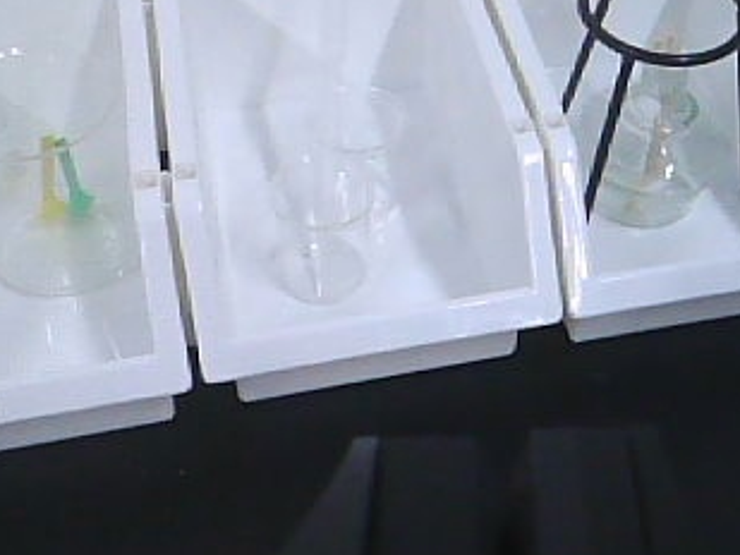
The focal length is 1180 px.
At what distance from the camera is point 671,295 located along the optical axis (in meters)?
0.507

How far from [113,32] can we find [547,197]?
0.740ft

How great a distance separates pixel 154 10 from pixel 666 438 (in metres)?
0.307

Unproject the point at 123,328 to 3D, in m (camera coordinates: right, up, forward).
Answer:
(-0.114, -0.024, 0.570)

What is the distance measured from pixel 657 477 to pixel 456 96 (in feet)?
1.603

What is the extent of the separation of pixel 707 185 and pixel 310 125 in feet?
0.711

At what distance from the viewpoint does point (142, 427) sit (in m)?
0.540

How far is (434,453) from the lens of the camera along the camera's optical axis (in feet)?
0.346

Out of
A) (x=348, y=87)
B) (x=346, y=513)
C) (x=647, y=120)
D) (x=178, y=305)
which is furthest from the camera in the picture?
(x=348, y=87)

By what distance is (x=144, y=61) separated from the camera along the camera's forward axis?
534 millimetres

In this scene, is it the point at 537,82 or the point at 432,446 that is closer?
the point at 432,446

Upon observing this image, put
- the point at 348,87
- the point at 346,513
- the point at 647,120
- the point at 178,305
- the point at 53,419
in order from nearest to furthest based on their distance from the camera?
1. the point at 346,513
2. the point at 178,305
3. the point at 53,419
4. the point at 647,120
5. the point at 348,87

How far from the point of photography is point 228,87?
64.3cm

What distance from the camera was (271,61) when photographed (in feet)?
2.112

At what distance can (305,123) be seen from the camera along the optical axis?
64.6 centimetres

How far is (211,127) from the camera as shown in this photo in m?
0.643

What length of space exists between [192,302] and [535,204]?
0.146 meters

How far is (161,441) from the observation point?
0.536 meters

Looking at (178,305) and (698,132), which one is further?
(698,132)

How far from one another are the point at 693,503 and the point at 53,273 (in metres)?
0.317

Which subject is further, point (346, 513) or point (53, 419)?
point (53, 419)

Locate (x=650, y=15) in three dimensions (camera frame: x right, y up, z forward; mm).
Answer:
(144, 135, 593)

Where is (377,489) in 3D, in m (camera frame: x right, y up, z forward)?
(0.001, -0.018, 0.102)
